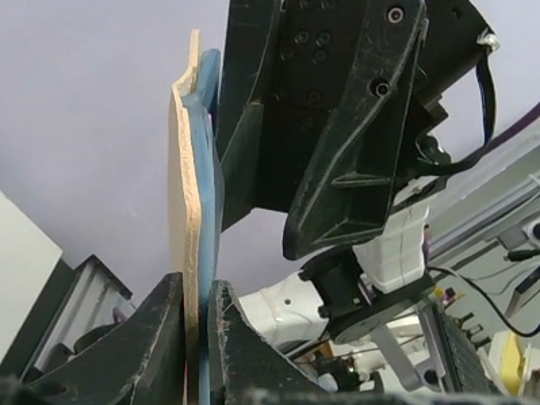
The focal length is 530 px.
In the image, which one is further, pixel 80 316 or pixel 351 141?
pixel 80 316

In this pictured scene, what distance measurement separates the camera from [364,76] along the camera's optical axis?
21.8 cm

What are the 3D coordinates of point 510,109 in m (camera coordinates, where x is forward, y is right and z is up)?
(0.835, 0.355, 0.138)

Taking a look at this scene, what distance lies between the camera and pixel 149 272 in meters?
0.845

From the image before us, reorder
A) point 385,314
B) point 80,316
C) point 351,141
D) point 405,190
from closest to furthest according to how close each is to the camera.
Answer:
point 351,141, point 405,190, point 385,314, point 80,316

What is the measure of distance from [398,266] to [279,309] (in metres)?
0.128

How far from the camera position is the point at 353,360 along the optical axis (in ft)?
5.006

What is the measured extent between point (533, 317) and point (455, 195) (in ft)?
0.874

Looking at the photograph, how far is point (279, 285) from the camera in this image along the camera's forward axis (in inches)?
22.72

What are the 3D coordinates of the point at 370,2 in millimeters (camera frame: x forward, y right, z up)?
(225, 40, 81)

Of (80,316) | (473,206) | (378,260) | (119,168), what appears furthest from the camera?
(473,206)

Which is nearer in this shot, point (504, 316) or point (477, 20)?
point (477, 20)

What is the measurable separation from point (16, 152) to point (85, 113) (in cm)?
11.9

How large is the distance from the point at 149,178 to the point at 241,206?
0.576 meters

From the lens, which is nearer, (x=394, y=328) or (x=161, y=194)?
(x=161, y=194)

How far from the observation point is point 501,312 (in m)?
0.708

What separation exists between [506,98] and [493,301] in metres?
0.306

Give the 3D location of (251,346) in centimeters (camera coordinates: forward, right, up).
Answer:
(9.4, -0.3, -2.6)

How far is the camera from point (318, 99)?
0.814 ft

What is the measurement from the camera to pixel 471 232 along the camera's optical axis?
79.2 cm

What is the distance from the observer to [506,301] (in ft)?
2.289

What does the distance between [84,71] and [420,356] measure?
0.664m

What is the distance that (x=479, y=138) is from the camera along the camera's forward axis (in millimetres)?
854
